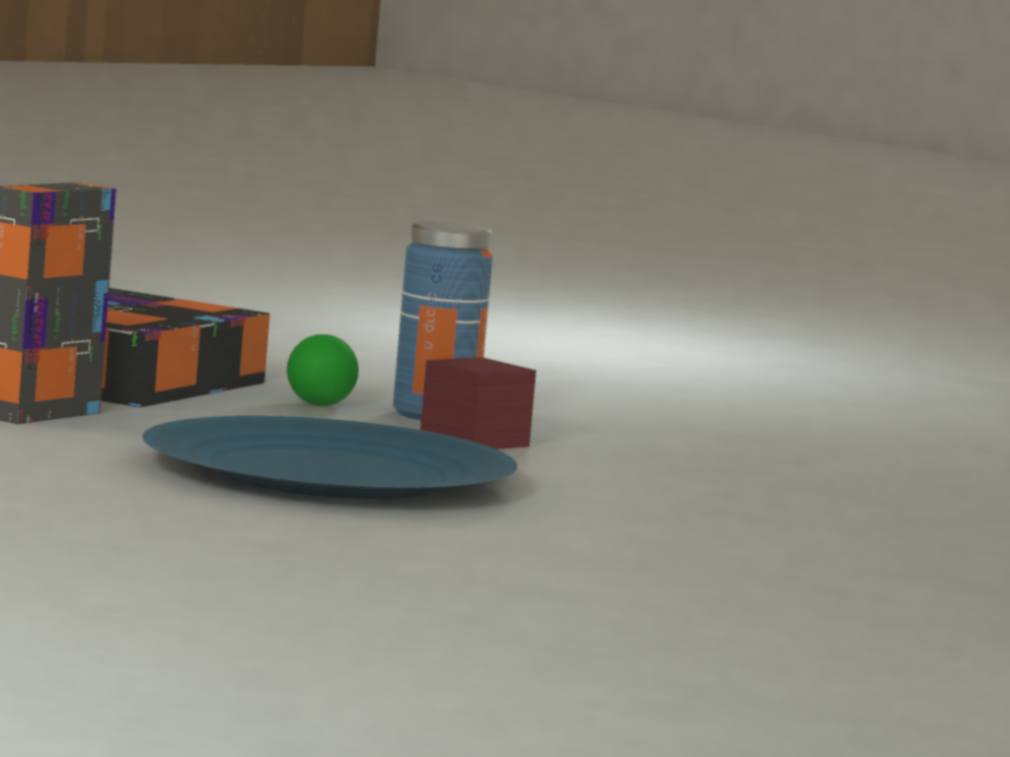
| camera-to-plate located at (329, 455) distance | 262 centimetres |
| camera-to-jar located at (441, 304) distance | 281 centimetres |
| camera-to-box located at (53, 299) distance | 267 centimetres |
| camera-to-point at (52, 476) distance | 247 centimetres |
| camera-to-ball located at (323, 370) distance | 283 centimetres |
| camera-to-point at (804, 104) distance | 612 centimetres |
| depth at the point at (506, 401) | 273 centimetres |
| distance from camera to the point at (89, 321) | 270 centimetres |
